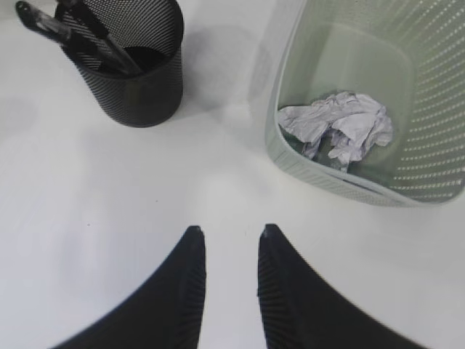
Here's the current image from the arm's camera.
Please estimate how far the pen holder at (147, 27) lies ahead of the gripper tips along its pointing axis. (in cm) Just the number.
21.6
Which way is the green basket at (396, 51) from the fingertips, left or right, and how far? (in cm) Just the number. Positive means right.
+17.7
What's the approach-axis offset to the green basket at (396, 51) from the fingertips? (in cm) Just the number.
28.1
Test item: indicate whether the pen holder at (147, 27) is located left or right of the gripper.
left
